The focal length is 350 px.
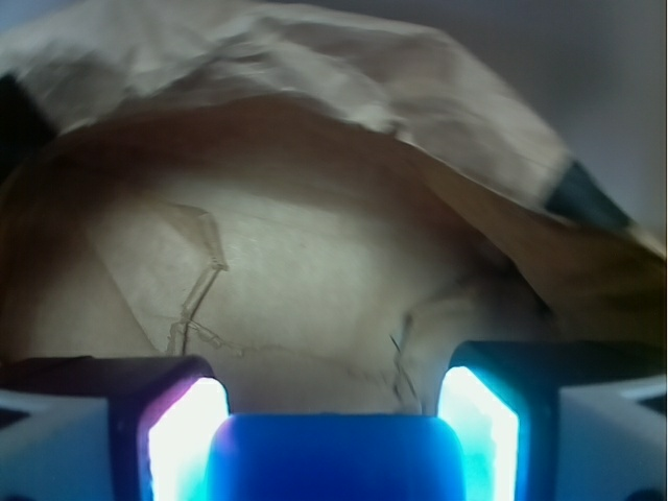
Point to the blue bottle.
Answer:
[334,458]

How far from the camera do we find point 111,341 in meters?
0.15
